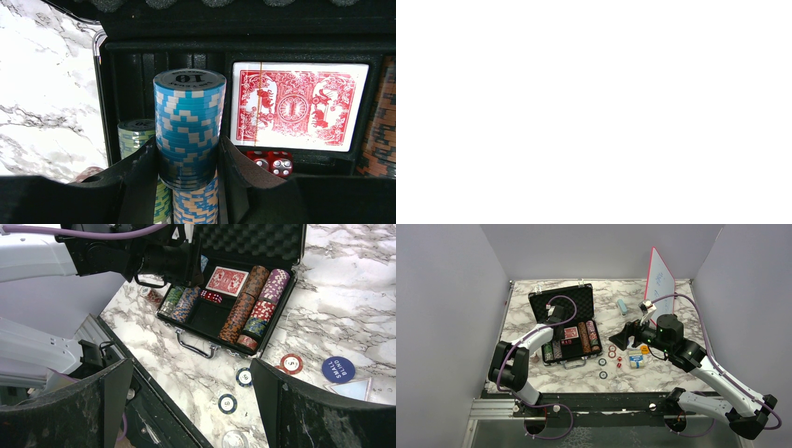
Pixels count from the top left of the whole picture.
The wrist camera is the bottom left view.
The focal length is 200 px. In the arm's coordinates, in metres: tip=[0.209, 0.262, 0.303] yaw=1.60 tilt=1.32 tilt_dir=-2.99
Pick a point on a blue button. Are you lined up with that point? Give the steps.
Blue button: at (338, 369)
Spot straight below the gripper: (262, 401)
Gap right in the image ≈ 0.135 m
Gap up in the image ≈ 0.043 m
Image right, in the arm's axes = (cos(yaw), sin(yaw)) = (cos(1.60), sin(1.60)) = (-0.029, 1.000)
Image up, in the arm's axes = (-sin(yaw), cos(yaw)) = (-1.000, -0.029)
Move = gap right × image right + gap up × image up = 0.135 × (-0.029, 1.000) + 0.043 × (-1.000, -0.029) = (-0.047, 0.134) m
Goal = tip + move = (0.209, 0.262) + (-0.047, 0.134) = (0.162, 0.396) m
Distance to move = √((-0.047)² + 0.134²) = 0.142 m
Lined up (within 0.02 m)? 0.142 ≥ 0.02, so no
